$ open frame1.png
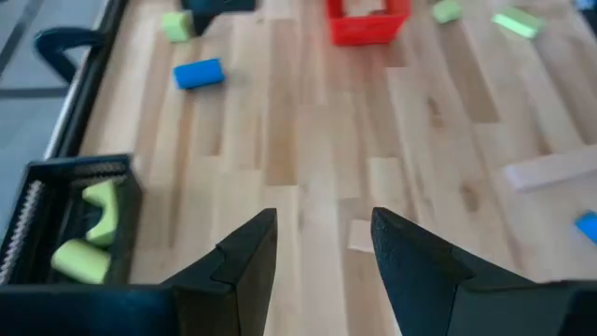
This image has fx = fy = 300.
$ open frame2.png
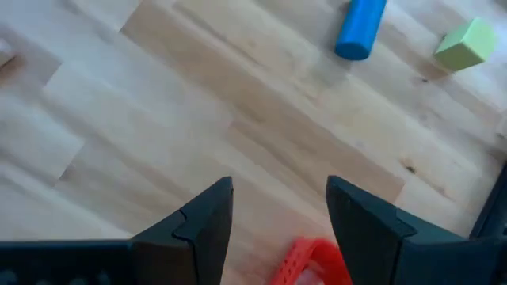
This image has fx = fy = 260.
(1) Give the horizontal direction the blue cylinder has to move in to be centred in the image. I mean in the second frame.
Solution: left
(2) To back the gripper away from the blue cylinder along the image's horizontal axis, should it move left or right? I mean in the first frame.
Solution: right
